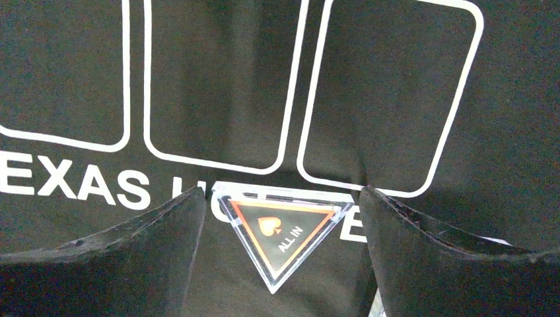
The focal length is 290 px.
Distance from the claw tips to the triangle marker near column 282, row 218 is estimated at 13 millimeters.
